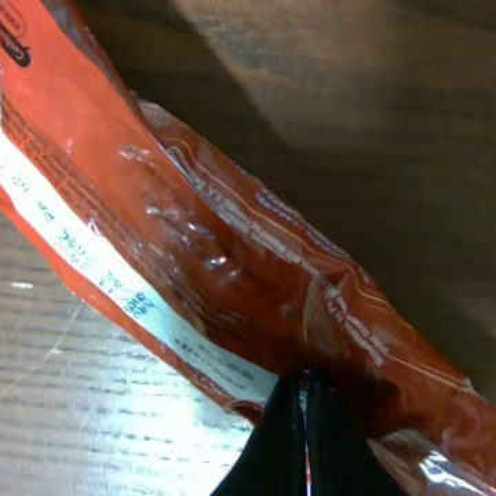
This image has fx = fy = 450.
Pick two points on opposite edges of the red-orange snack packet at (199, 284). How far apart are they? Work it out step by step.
True span ≈ 4.3 cm
Edges: (145, 345), (278, 197)
Apparent span = √((278 - 145)² + (345 - 197)²) = 199 px
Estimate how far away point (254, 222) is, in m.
0.087
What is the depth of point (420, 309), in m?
0.108
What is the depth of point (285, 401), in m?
0.078
